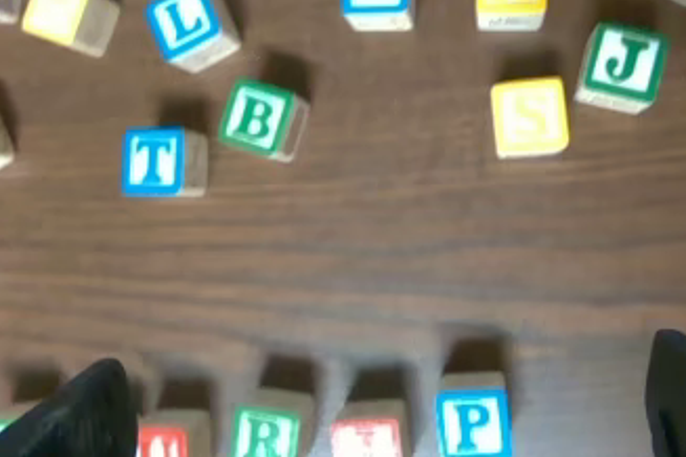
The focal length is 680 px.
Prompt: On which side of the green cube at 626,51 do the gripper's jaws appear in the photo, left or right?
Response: left

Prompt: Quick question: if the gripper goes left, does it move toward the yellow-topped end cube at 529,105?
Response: nope

